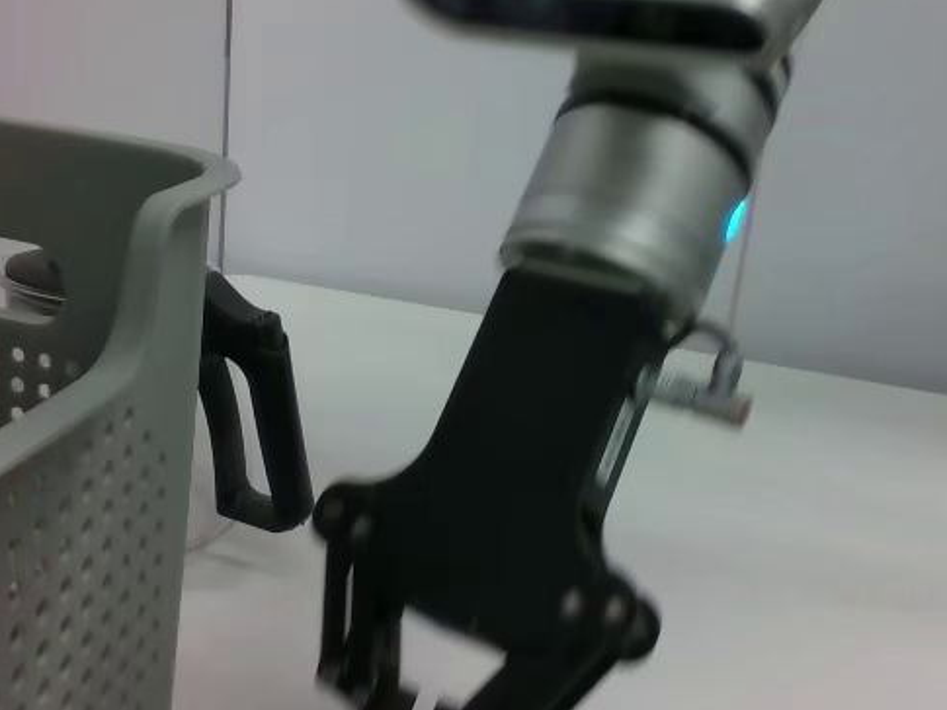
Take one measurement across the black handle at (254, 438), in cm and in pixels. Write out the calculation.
Actual size ≈ 10.2 cm
Endpoints: (232, 288), (269, 531)
Size in pixels = √((269 - 232)² + (531 - 288)²) = 246 px
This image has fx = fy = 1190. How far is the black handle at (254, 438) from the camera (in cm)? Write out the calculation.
Depth = focal length × actual size / size in pixels = 1190 × 10.2 / 246 = 49.3 cm
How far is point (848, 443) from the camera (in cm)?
71.1
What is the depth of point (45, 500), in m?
0.26
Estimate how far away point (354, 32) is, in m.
0.84
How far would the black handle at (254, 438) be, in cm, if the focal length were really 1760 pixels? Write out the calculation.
Depth = focal length × actual size / size in pixels = 1760 × 10.2 / 246 = 73.0 cm
